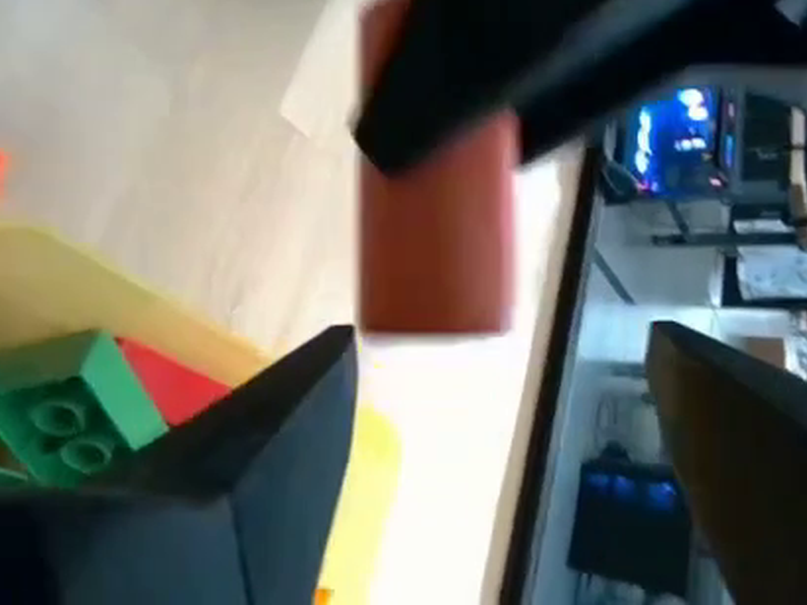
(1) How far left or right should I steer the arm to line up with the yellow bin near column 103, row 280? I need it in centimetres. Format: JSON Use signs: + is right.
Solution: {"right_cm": -11.1}
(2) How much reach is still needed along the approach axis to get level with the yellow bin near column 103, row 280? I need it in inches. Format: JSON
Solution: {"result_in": 3.2}
